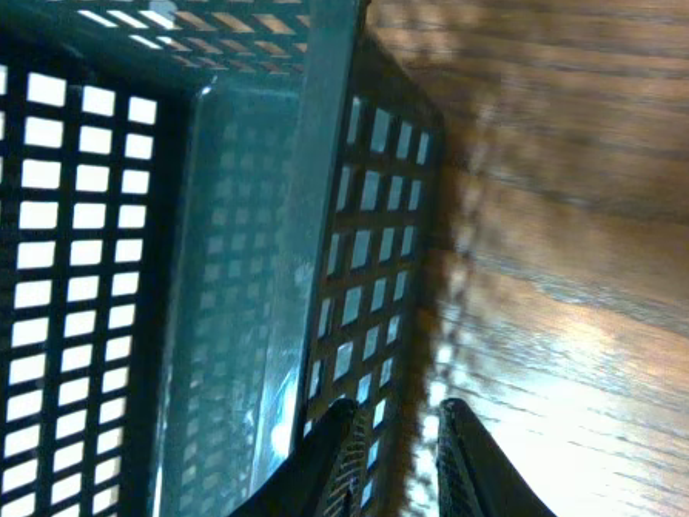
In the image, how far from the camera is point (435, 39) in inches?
5.86

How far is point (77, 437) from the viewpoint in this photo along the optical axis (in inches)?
7.68

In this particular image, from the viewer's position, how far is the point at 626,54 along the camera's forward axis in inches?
4.84

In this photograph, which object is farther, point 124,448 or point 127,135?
point 124,448

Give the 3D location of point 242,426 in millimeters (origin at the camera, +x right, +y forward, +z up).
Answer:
(-39, 199, -65)

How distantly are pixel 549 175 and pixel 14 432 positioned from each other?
19.1 cm

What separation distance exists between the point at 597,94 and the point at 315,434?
11.2 centimetres

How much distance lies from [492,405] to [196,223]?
13.0 centimetres

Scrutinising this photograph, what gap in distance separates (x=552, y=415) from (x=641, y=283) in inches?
1.80

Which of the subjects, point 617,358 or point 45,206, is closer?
point 617,358

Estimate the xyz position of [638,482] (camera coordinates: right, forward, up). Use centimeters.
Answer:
(8.1, 12.9, -6.2)

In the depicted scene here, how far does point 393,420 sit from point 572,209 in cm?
8.6

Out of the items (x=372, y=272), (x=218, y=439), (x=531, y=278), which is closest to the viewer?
(x=372, y=272)

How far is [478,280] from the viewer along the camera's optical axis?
14.8 cm

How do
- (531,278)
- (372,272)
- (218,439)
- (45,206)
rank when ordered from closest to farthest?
1. (372,272)
2. (531,278)
3. (45,206)
4. (218,439)

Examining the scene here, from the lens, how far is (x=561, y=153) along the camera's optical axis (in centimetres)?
13.3

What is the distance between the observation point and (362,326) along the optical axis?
4.82 inches

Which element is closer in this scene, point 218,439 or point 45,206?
point 45,206

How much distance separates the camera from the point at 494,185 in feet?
0.471

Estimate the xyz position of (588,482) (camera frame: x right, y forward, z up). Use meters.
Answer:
(0.069, 0.136, -0.064)

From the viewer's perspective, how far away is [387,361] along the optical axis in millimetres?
145

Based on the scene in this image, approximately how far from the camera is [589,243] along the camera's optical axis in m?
0.131

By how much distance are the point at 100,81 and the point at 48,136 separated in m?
0.025
